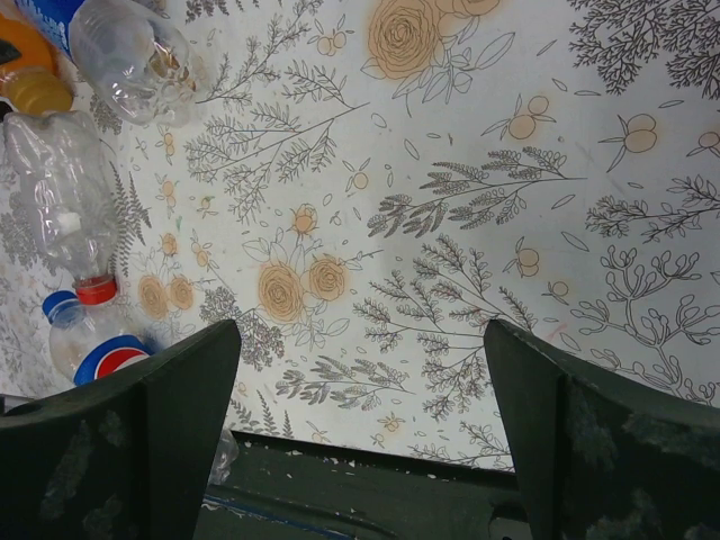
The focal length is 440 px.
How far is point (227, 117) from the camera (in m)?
0.289
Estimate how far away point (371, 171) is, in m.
0.243
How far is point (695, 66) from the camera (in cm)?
16.4
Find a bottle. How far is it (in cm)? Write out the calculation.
Pixel: (106, 343)
Edges: (50, 347), (123, 315)
Size in the image = sqrt((123 - 50)**2 + (347 - 315)**2) = 80 px
Real size ~ 7.1 cm
Distance from the camera = focal length * real size / size in the image = 440 * 7.1 / 80 = 39.0 cm
